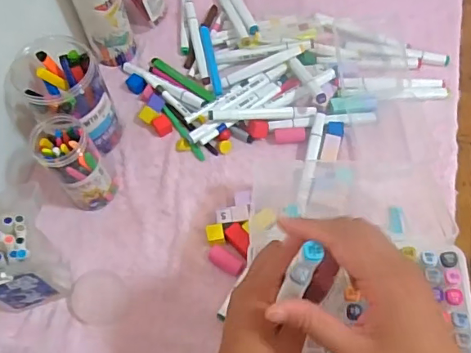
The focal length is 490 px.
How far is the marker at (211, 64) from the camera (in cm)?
70.1
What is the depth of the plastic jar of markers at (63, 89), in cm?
62.3
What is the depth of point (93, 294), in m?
0.558
